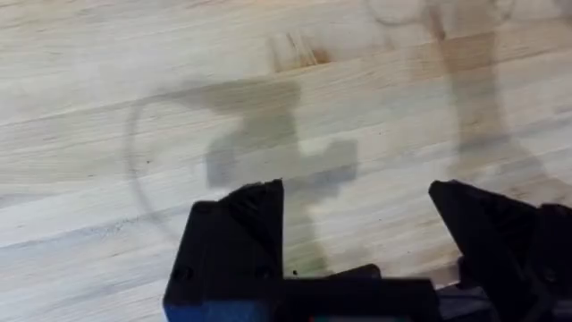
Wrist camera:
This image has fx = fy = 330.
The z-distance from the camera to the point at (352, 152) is 442 millimeters.
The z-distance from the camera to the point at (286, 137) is 424 millimeters.
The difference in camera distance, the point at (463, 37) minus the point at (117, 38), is 68 millimeters.
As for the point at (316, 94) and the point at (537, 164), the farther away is the point at (537, 164).
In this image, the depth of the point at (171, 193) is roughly 411 millimeters.
